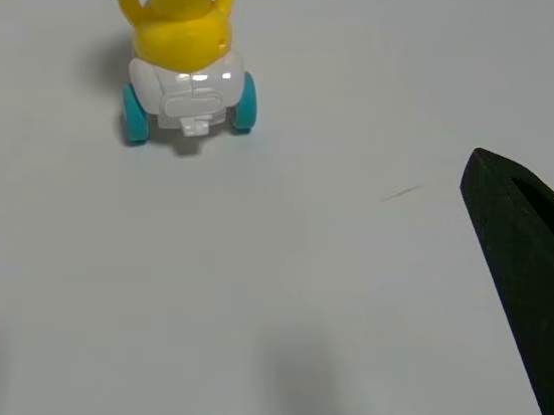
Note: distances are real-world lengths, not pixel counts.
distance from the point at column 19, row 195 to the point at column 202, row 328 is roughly 100 millimeters
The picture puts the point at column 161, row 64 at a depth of 263 millimeters.
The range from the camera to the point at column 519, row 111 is 317 millimeters.
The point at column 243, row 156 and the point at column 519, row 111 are 128 millimeters apart.
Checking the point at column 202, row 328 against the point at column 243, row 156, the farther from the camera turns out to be the point at column 243, row 156.
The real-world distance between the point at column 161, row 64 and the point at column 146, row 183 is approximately 49 millimeters.
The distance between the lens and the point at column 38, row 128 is 287 millimeters.
